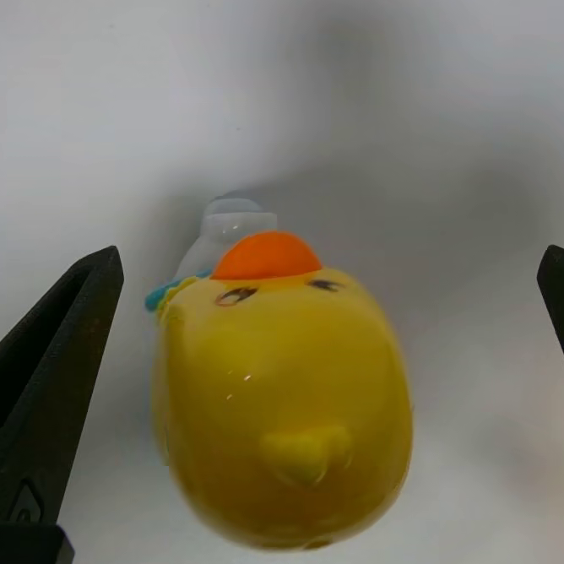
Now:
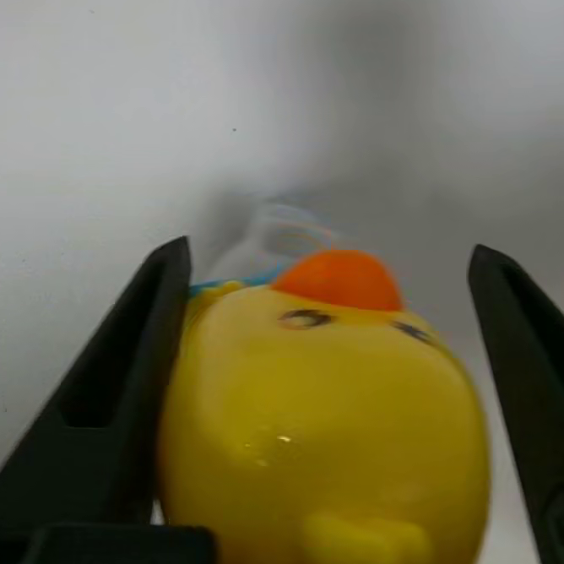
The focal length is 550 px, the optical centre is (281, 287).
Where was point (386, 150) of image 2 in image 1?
[353, 147]
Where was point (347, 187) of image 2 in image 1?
[319, 180]
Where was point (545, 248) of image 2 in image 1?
[500, 232]
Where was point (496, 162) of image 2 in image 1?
[452, 155]
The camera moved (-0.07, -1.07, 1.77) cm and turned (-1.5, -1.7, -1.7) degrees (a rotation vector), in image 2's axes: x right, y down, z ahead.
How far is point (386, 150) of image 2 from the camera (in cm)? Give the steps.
Same point in image 1: (353, 147)
Lens distortion: small
Without the rotation = (353, 147) rotated by (1.5, 1.7, 1.7) degrees = (375, 133)
Parallax in y = 133 - 150 = -17 px
Pixels from centre = 133 - 287 = -154 px
Depth = (focal length * move down - pixels from centre * move ahead) / parallax = (550 * (-1.07) - (-154) * 1.77) / (-17) = (-588.5 - (-272.58)) / (-17) = -315.92 / (-17) = 18.6 cm
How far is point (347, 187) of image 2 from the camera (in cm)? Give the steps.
Same point in image 1: (319, 180)
Lens distortion: small
Without the rotation = (319, 180) rotated by (1.5, 1.7, 1.7) degrees = (339, 166)
Parallax in y = 166 - 187 = -21 px
Pixels from centre = 166 - 287 = -121 px
Depth = (focal length * move down - pixels from centre * move ahead) / parallax = (550 * (-1.07) - (-121) * 1.77) / (-21) = (-588.5 - (-214.17)) / (-21) = -374.33 / (-21) = 17.8 cm
